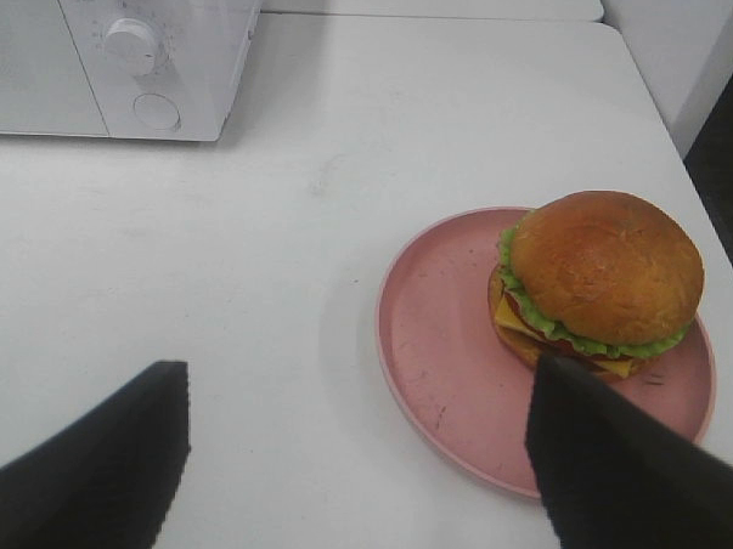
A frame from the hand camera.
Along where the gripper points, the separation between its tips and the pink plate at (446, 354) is 239 millimeters.
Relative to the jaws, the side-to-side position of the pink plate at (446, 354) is 61 millimeters to the right.
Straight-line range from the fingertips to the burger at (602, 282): 235 millimeters.
